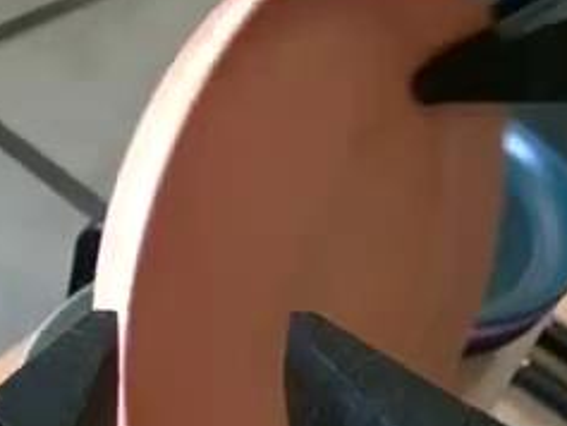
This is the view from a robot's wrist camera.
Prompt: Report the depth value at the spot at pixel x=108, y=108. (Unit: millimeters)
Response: ~2123 millimeters

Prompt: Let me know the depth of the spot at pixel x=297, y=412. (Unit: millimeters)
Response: ~100 millimeters

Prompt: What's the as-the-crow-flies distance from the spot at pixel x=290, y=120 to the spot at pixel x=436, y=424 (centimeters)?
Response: ~16.3 centimeters

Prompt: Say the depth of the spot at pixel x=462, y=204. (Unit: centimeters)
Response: ~30.8 centimeters

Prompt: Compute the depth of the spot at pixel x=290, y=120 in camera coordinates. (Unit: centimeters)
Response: ~23.2 centimeters

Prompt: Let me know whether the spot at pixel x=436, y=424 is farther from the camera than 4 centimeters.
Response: Yes

